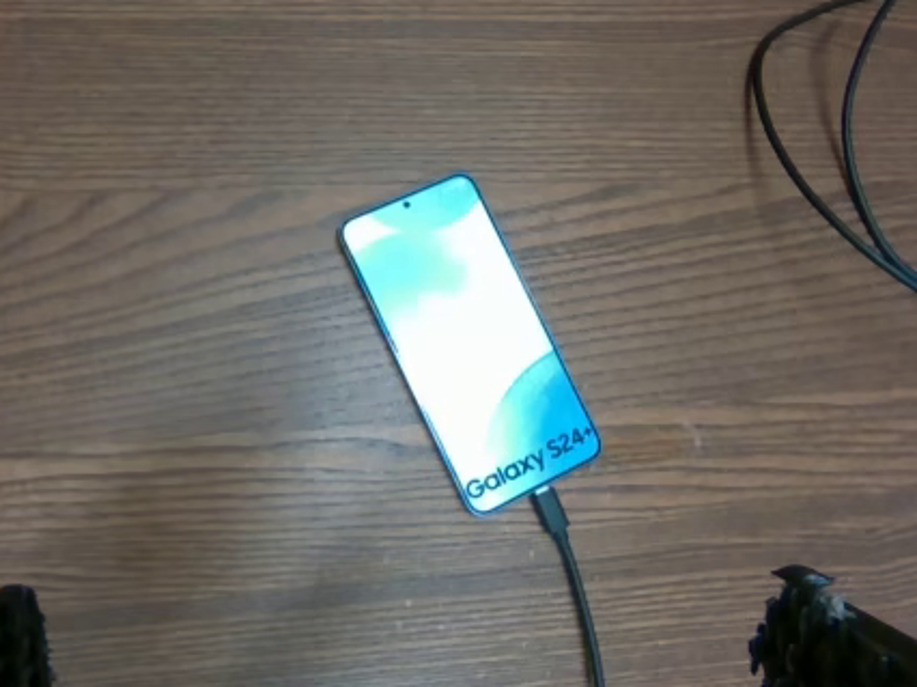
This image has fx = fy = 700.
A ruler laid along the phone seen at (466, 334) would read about 15.7 cm.
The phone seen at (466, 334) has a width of 7.5 cm.
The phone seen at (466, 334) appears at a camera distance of 34.2 cm.
